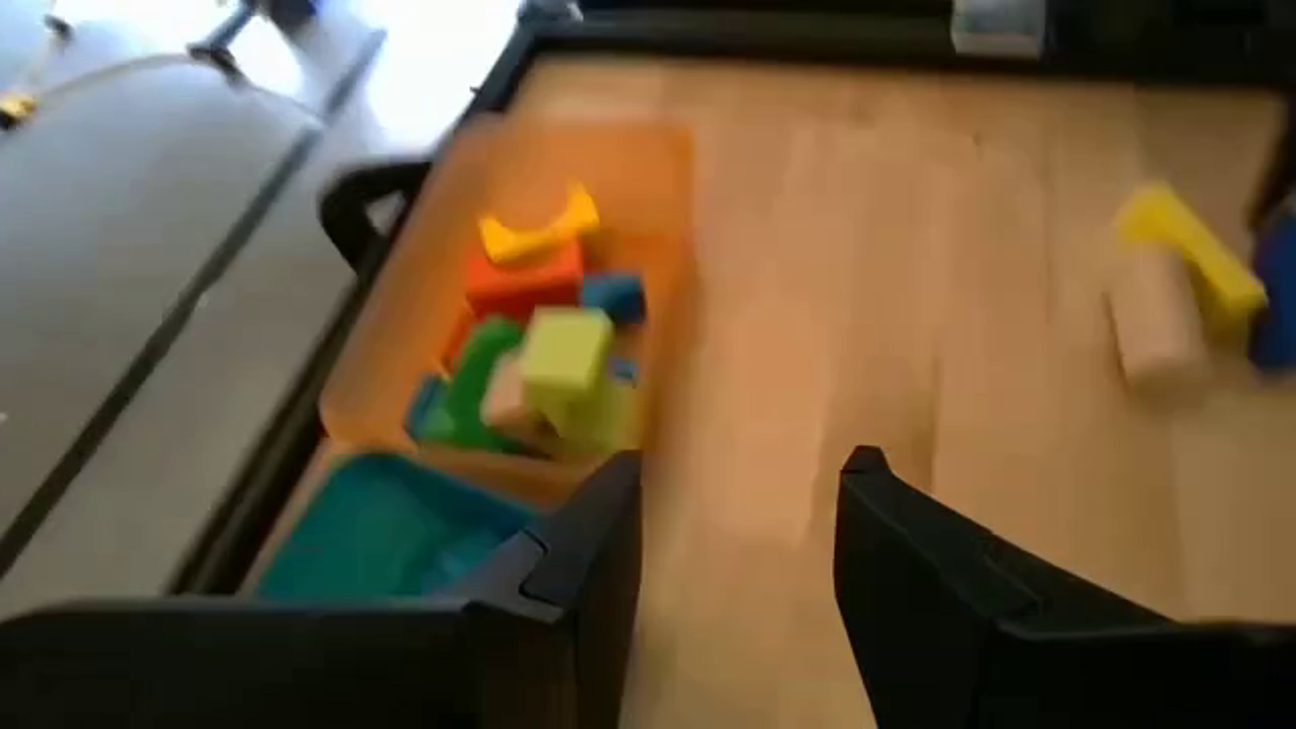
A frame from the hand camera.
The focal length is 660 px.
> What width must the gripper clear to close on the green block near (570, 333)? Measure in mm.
30 mm.
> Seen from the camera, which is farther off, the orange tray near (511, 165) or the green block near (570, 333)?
The orange tray.
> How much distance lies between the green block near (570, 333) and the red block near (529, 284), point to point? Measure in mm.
95 mm.
